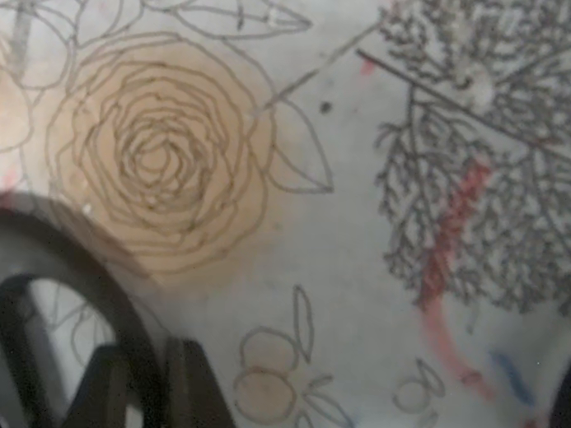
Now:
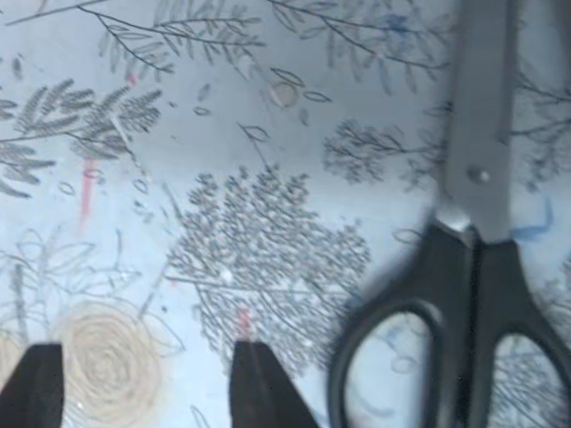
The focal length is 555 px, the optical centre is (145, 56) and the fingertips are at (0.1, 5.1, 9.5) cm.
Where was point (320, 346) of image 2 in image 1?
out of view
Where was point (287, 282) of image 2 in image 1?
out of view
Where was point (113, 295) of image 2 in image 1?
[233, 42]
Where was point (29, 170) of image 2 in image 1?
out of view
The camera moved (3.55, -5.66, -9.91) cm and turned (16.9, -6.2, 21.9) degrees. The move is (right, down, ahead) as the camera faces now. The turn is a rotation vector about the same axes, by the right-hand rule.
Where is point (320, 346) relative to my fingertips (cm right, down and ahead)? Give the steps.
In image 1: out of view, so can't triangulate
Estimated depth ~ 16.8 cm
Right of the camera ~ 5.3 cm
Down from the camera ~ 8.2 cm
From the fingertips = (right, down, depth) - fingertips = (5.3, 8.2, 16.8) - (0.1, 5.1, 9.5) = (5.2, 3.1, 7.3) cm
Between the fingers? no
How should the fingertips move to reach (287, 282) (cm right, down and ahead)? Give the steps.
In image 1: out of view, so can't triangulate
Estimated depth ~ 17.0 cm
Right of the camera ~ 4.4 cm
Down from the camera ~ 6.5 cm
From the fingertips = (right, down, depth) - fingertips = (4.4, 6.5, 17.0) - (0.1, 5.1, 9.5) = (4.3, 1.4, 7.5) cm
Between the fingers? no
